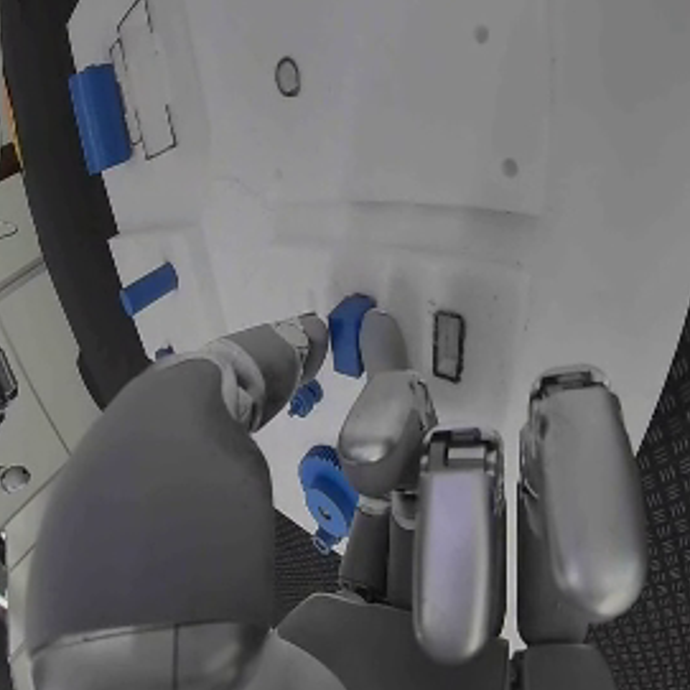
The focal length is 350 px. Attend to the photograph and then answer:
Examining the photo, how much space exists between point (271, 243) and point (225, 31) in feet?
0.26

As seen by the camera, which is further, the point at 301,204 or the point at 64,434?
the point at 64,434

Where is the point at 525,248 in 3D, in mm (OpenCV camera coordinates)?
(54, -24, 95)

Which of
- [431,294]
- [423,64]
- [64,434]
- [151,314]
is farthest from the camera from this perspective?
[64,434]

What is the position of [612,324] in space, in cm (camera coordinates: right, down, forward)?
(8.0, -0.7, 8.6)

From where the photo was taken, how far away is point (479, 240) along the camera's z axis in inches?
4.08

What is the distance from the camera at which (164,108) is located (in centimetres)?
14.2

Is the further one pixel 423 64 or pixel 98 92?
pixel 98 92

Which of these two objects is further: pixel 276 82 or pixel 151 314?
pixel 151 314

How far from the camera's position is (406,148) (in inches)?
3.95

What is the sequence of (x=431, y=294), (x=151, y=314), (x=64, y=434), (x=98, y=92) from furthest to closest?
(x=64, y=434), (x=151, y=314), (x=98, y=92), (x=431, y=294)

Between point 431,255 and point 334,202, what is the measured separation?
42 mm

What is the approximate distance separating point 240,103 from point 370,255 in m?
0.08

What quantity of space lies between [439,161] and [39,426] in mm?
2085

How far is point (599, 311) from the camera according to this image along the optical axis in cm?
8.8

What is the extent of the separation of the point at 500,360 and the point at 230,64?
14.3 centimetres

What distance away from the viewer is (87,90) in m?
0.16

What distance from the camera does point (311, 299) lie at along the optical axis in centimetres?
15.2

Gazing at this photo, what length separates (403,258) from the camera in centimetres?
11.8

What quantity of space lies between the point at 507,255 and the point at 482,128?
1.25 inches

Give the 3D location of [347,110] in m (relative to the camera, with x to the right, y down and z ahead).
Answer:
(0.001, -0.062, 0.106)

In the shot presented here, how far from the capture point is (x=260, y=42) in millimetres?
114

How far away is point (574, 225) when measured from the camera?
8.4cm
